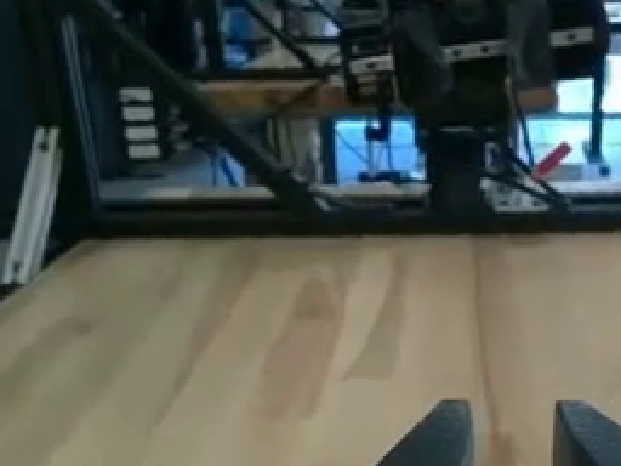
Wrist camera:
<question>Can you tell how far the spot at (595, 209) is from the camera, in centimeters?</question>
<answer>72.7 cm.</answer>
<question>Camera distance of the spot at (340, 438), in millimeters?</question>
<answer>425 mm.</answer>
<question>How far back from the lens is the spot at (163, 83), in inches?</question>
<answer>31.3 in.</answer>
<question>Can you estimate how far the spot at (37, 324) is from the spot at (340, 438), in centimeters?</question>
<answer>28.6 cm.</answer>
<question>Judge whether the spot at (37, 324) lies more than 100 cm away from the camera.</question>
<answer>No.</answer>
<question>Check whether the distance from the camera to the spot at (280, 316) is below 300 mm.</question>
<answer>No.</answer>
